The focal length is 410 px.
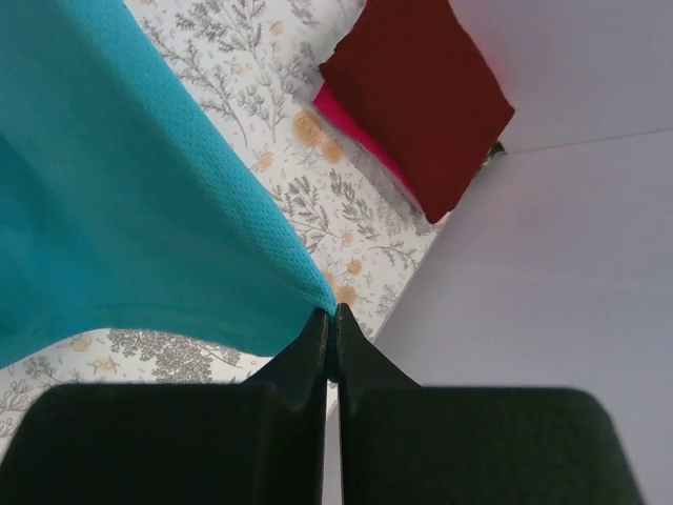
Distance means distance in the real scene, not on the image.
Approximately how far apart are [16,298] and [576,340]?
478 millimetres

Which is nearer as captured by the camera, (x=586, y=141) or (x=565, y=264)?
(x=565, y=264)

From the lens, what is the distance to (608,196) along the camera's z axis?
0.507 meters

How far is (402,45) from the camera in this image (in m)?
0.446

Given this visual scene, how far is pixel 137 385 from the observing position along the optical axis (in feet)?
0.113

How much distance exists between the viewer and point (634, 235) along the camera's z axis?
45.2 cm

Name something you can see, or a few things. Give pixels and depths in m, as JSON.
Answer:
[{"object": "pink t-shirt", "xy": [358, 135], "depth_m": 0.461}, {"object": "dark red t-shirt", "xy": [420, 100], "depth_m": 0.468}]

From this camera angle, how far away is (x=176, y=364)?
398mm

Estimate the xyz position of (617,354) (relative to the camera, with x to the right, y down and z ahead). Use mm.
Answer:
(264, 91, 384)

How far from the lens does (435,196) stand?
0.510 m

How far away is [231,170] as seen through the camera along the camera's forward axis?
126 millimetres

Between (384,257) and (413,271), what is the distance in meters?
0.069

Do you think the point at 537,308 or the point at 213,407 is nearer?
the point at 213,407

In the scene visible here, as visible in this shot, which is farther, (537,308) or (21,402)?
(537,308)

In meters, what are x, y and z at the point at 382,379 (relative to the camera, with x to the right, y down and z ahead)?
(0.009, 0.024, 0.081)

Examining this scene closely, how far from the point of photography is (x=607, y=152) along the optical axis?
1.825 feet

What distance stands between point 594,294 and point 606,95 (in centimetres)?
26.8

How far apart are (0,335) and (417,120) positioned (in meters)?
0.428
